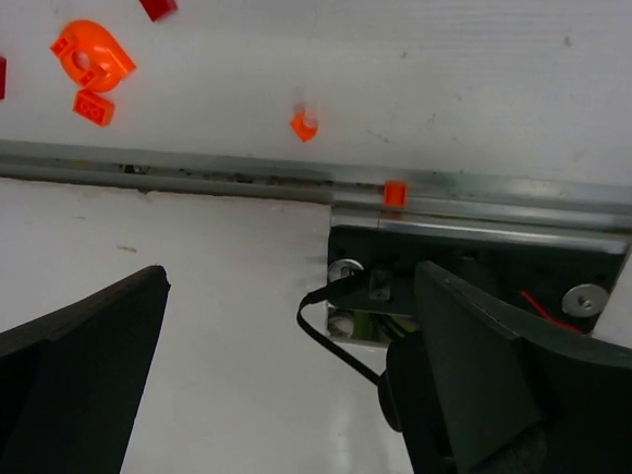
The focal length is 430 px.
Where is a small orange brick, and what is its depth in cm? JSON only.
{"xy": [90, 106], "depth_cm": 29.8}
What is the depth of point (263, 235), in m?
0.33
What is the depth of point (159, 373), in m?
0.44
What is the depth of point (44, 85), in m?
0.31
